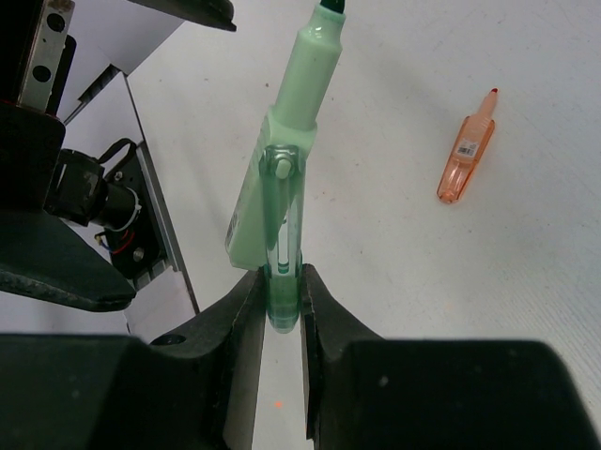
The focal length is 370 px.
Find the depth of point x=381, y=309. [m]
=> 0.338 metres from the camera.
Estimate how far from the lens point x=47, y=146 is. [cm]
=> Close to 14.7 centimetres.
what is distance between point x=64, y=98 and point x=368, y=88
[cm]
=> It's about 59.2 centimetres.
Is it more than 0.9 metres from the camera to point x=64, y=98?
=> no
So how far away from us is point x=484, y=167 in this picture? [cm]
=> Its depth is about 33.0 centimetres.
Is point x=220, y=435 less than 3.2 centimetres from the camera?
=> no
